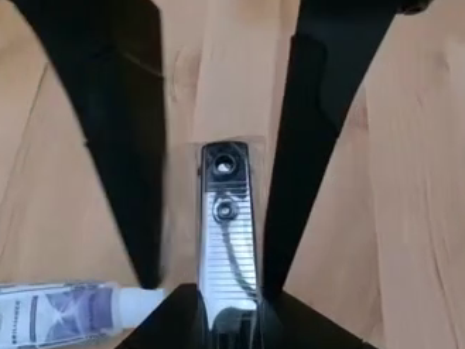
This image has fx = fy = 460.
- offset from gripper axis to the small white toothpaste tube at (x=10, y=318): 9 cm to the left, 4 cm down
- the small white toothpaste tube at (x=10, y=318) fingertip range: 12 cm
